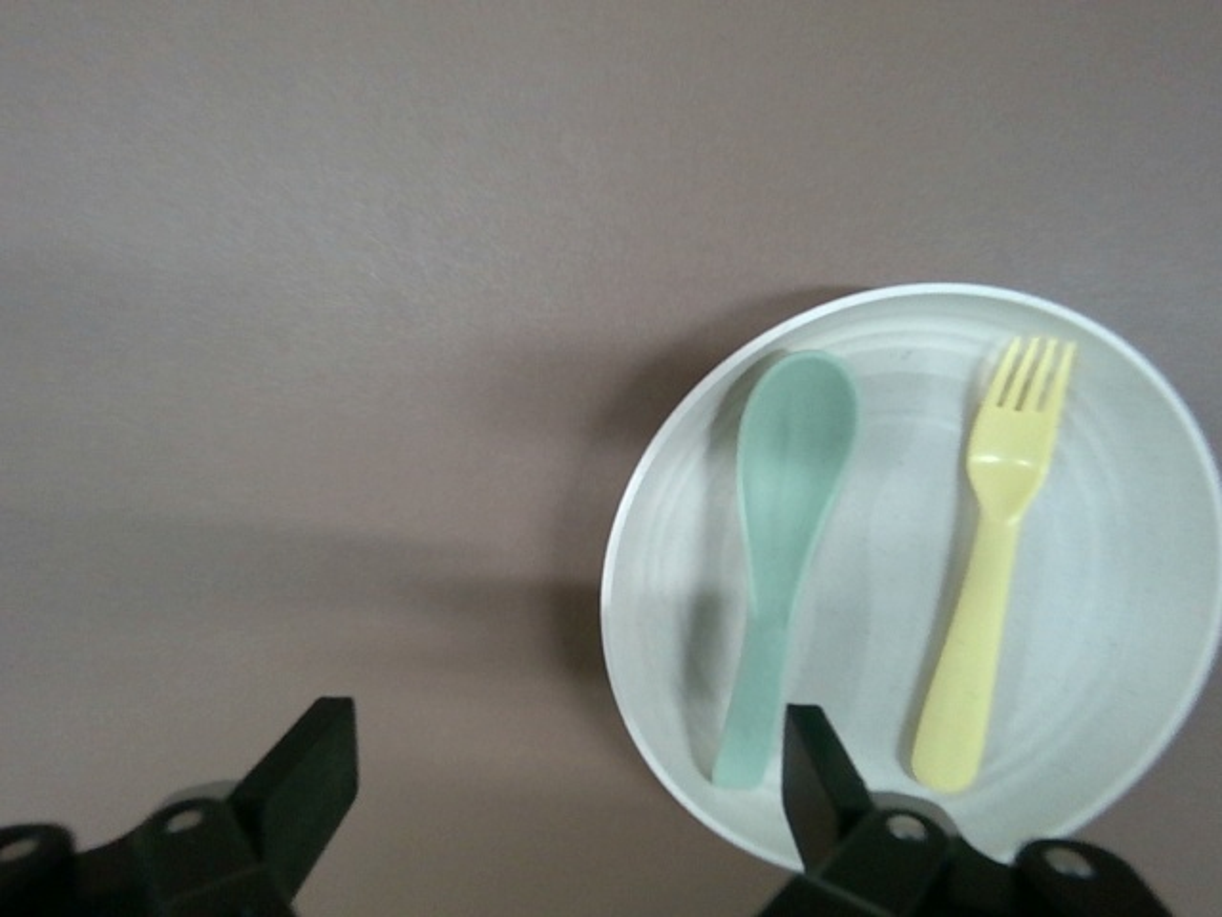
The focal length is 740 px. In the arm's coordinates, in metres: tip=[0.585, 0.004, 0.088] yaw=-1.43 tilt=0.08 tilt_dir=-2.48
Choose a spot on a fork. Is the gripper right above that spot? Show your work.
Fork: at (1016, 425)
Where the gripper would land: (577, 604)
Offset right in the image ≈ 0.146 m
Offset up in the image ≈ 0.060 m
Image right, in the arm's axes = (cos(yaw), sin(yaw)) = (cos(-1.43), sin(-1.43)) = (0.140, -0.990)
Image up, in the arm's axes = (-sin(yaw), cos(yaw)) = (0.990, 0.140)
Move = offset right × image right + offset up × image up = 0.146 × (0.140, -0.990) + 0.060 × (0.990, 0.140) = (0.080, -0.136) m
New position = tip + move = (0.585, 0.004) + (0.080, -0.136) = (0.665, -0.132) m
Distance to move = √(0.080² + (-0.136)²) = 0.158 m
Lined up (within 0.02 m)? 0.158 ≥ 0.02, so no
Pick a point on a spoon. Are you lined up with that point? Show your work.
Spoon: at (799, 415)
Where the gripper would land: (577, 604)
Offset right in the image ≈ 0.071 m
Offset up in the image ≈ 0.066 m
Image right, in the arm's axes = (cos(yaw), sin(yaw)) = (cos(-1.43), sin(-1.43)) = (0.140, -0.990)
Image up, in the arm's axes = (-sin(yaw), cos(yaw)) = (0.990, 0.140)
Move = offset right × image right + offset up × image up = 0.071 × (0.140, -0.990) + 0.066 × (0.990, 0.140) = (0.075, -0.061) m
New position = tip + move = (0.585, 0.004) + (0.075, -0.061) = (0.660, -0.057) m
Distance to move = √(0.075² + (-0.061)²) = 0.097 m
Lined up (within 0.02 m)? 0.097 ≥ 0.02, so no
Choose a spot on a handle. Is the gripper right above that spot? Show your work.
Handle: at (951, 726)
Where the gripper would land: (577, 604)
Offset right in the image ≈ 0.132 m
Offset up in the image ≈ -0.048 m
Image right, in the arm's axes = (cos(yaw), sin(yaw)) = (cos(-1.43), sin(-1.43)) = (0.140, -0.990)
Image up, in the arm's axes = (-sin(yaw), cos(yaw)) = (0.990, 0.140)
Move = offset right × image right + offset up × image up = 0.132 × (0.140, -0.990) + (-0.048) × (0.990, 0.140) = (-0.029, -0.137) m
New position = tip + move = (0.585, 0.004) + (-0.029, -0.137) = (0.556, -0.133) m
Distance to move = √((-0.029)² + (-0.137)²) = 0.140 m
Lined up (within 0.02 m)? 0.140 ≥ 0.02, so no
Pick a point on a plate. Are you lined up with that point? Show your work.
Plate: at (1114, 621)
Where the gripper would land: (577, 604)
Offset right in the image ≈ 0.190 m
Offset up in the image ≈ -0.012 m
Image right, in the arm's axes = (cos(yaw), sin(yaw)) = (cos(-1.43), sin(-1.43)) = (0.140, -0.990)
Image up, in the arm's axes = (-sin(yaw), cos(yaw)) = (0.990, 0.140)
Move = offset right × image right + offset up × image up = 0.190 × (0.140, -0.990) + (-0.012) × (0.990, 0.140) = (0.015, -0.190) m
New position = tip + move = (0.585, 0.004) + (0.015, -0.190) = (0.600, -0.186) m
Distance to move = √(0.015² + (-0.190)²) = 0.191 m
Lined up (within 0.02 m)? 0.191 ≥ 0.02, so no
